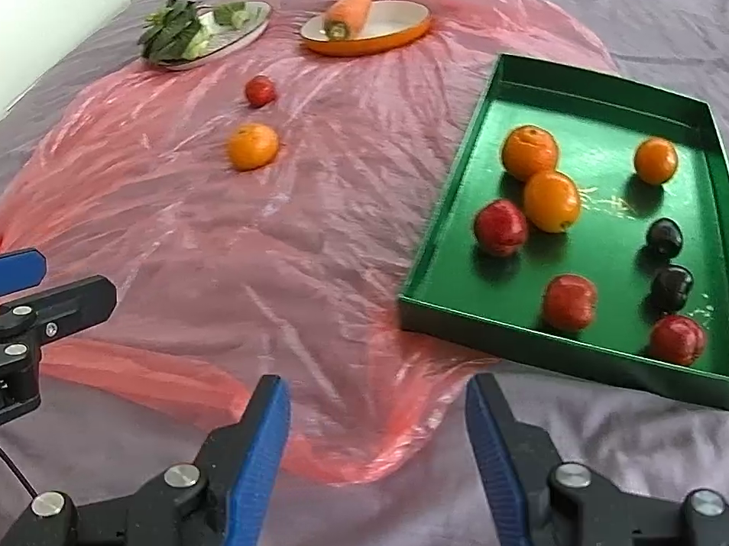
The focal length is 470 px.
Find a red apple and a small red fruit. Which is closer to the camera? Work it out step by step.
Red apple: pixel (677, 339), depth ≈ 22.0 cm
Small red fruit: pixel (498, 225), depth ≈ 28.3 cm
Compare the depths: 22.0 < 28.3
Closer: red apple
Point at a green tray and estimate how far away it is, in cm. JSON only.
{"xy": [460, 294], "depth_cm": 28.5}
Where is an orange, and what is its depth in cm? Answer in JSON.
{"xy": [549, 198], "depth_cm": 29.0}
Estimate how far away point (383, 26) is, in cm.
56.2
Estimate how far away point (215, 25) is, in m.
0.676
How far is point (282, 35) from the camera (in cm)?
60.2
